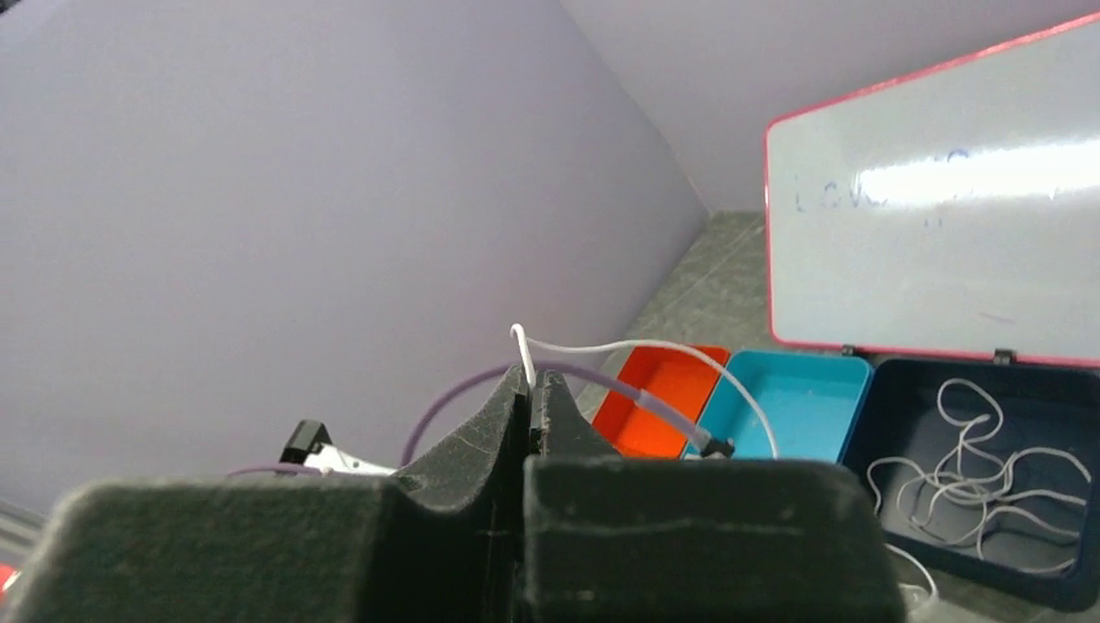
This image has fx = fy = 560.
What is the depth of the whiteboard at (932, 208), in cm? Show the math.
Physical span ≈ 29.4 cm
Edges: (932, 69), (932, 353)
Apparent span = 353 − 69 = 284 px
Depth = focal length × physical span / apparent span = 560 × 29.4 / 284 = 58.0 cm
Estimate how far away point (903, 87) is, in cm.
59.8
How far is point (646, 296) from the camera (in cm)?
107.3
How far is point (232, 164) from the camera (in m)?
0.720
